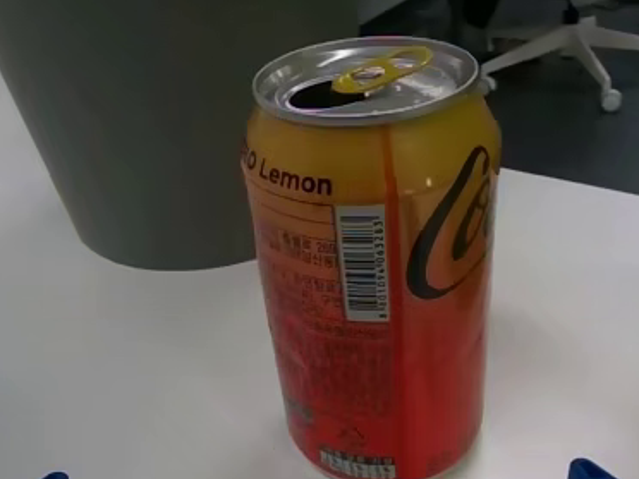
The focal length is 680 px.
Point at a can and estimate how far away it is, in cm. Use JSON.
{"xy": [371, 200], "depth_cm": 14.7}
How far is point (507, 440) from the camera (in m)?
0.227
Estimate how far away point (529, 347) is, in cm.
26.3
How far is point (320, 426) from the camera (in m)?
0.198
